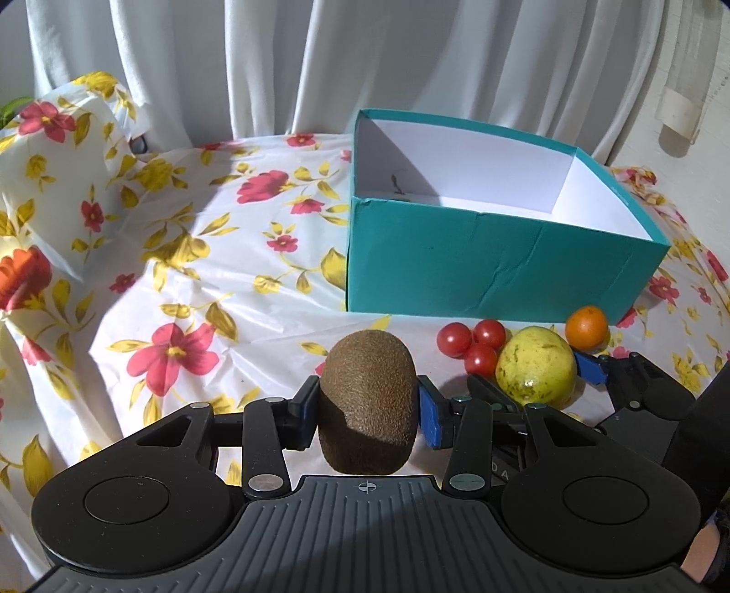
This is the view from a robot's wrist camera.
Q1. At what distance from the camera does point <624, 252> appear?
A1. 214mm

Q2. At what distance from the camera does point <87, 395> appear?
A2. 195mm

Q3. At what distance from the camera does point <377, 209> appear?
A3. 197mm

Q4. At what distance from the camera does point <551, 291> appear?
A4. 246mm

